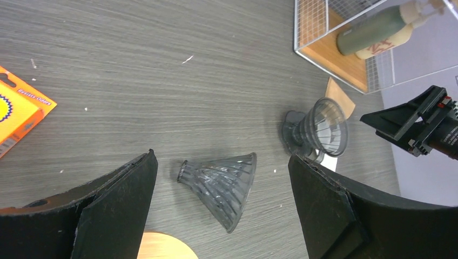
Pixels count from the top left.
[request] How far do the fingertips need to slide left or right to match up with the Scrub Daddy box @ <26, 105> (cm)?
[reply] Lining my fingers up with the Scrub Daddy box @ <26, 105> takes a sideways move of 18 centimetres left.
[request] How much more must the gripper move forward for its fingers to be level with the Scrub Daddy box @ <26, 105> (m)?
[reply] The approach-axis offset between the TCP and the Scrub Daddy box @ <26, 105> is 0.07 metres.
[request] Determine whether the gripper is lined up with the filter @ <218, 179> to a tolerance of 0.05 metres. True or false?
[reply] False
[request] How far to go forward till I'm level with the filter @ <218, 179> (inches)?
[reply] Only counting the approach direction, the filter @ <218, 179> is forward of the fingertip plane by 2 inches.
